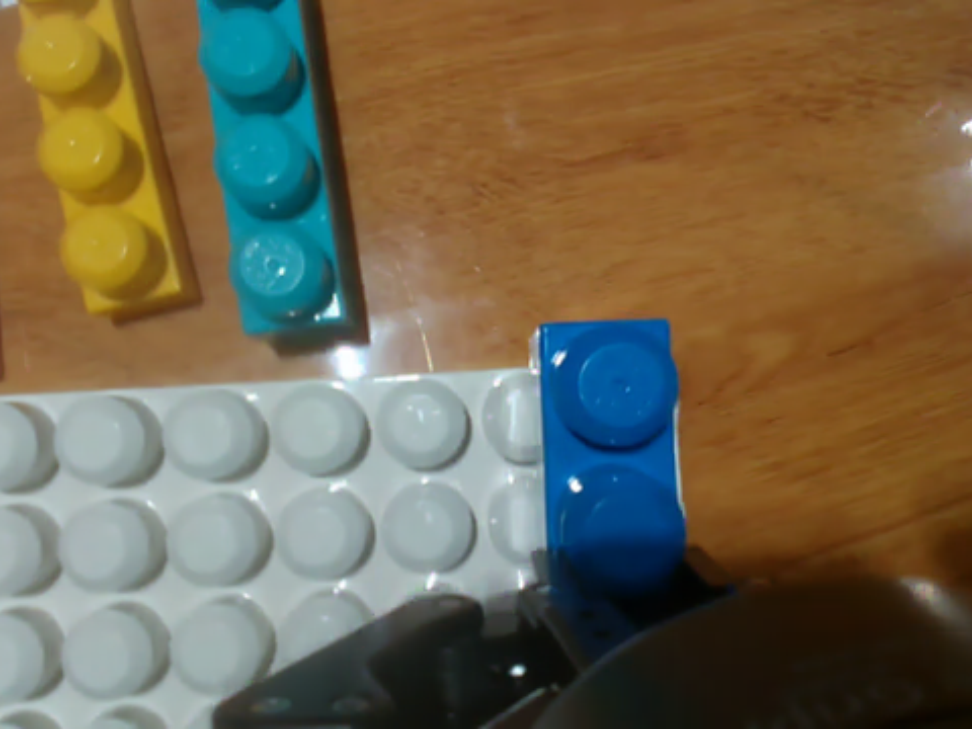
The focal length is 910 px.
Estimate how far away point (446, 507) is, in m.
0.272
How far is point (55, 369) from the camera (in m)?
0.312
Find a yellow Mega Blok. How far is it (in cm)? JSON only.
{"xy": [124, 256], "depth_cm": 27.7}
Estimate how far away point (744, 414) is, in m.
0.308
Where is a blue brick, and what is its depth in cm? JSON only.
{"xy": [278, 160], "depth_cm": 25.9}
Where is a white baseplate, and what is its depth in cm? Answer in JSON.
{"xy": [341, 527], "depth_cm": 27.3}
